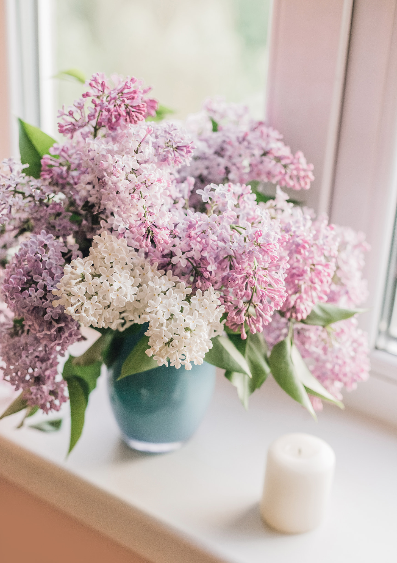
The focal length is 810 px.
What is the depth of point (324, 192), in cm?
87.4
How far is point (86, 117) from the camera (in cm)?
67.6
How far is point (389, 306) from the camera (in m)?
0.897
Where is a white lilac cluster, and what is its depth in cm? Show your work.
Pixel: (140, 300)
Endpoints: (66, 265), (212, 336)
Size in the image = √((212 − 66)² + (336 − 265)²) = 162 px
Physical size ≈ 12.4 cm
Distance from the camera = focal length × physical size / size in the image = 810 × 12.4 / 162 = 62.0 cm
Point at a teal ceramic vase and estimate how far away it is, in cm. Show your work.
Pixel: (159, 401)
Endpoints: (108, 392), (206, 409)
Size in the image = √((206 − 108)² + (409 − 392)²) = 99 px
Physical size ≈ 9.6 cm
Distance from the camera = focal length × physical size / size in the image = 810 × 9.6 / 99 = 78.5 cm
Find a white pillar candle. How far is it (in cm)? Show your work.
Pixel: (297, 483)
Endpoints: (286, 532), (307, 435)
Size in the image = √((307 − 286)² + (532 − 435)²) = 99 px
Physical size ≈ 9.1 cm
Distance from the camera = focal length × physical size / size in the image = 810 × 9.1 / 99 = 74.5 cm
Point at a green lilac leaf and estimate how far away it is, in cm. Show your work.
Pixel: (288, 374)
Endpoints: (275, 344), (315, 419)
Size in the image = √((315 − 275)² + (419 − 344)²) = 85 px
Physical size ≈ 7.5 cm
Distance from the camera = focal length × physical size / size in the image = 810 × 7.5 / 85 = 71.5 cm
